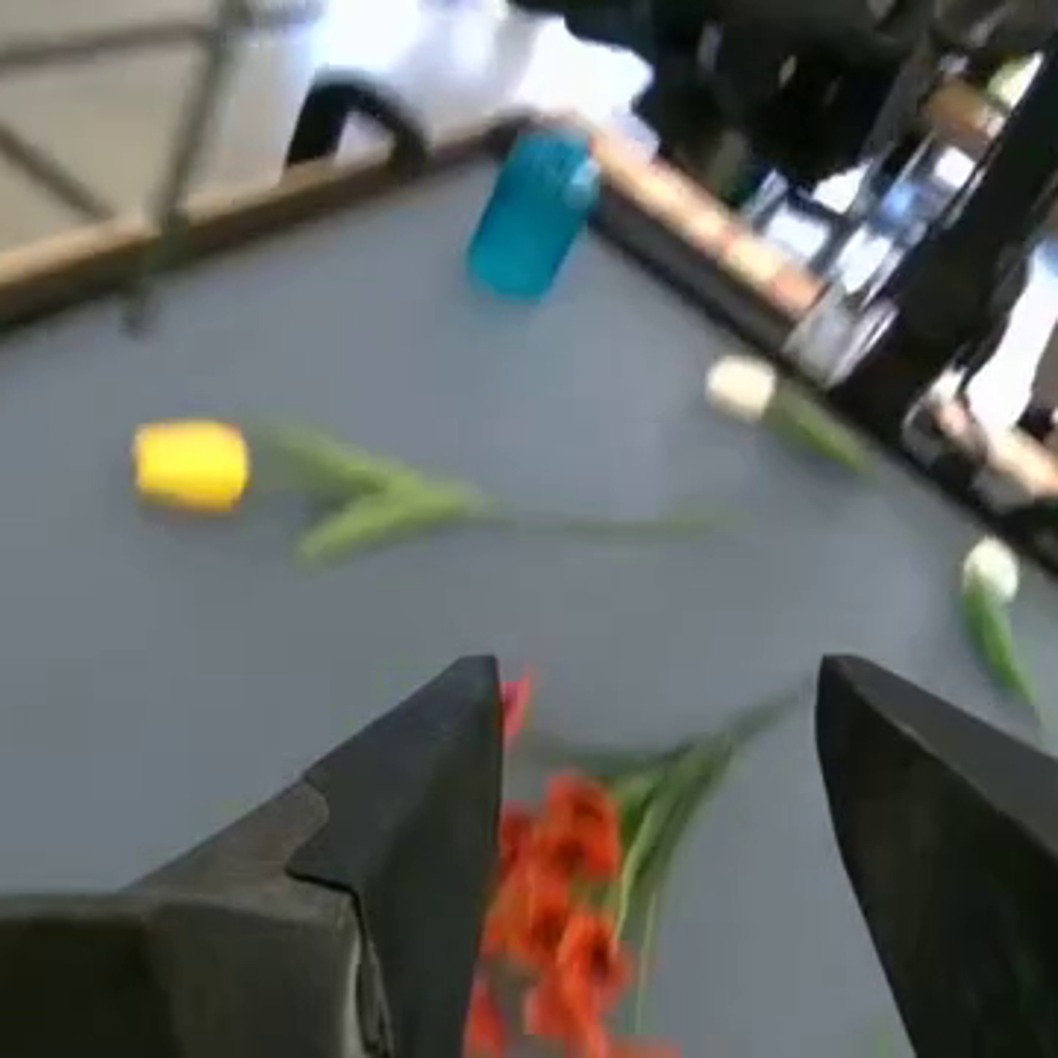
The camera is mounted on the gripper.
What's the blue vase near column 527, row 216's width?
It's about 6.6 cm across.
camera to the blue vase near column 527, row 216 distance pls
Close to 62.3 cm.
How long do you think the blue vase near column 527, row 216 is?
11.9 cm end to end.
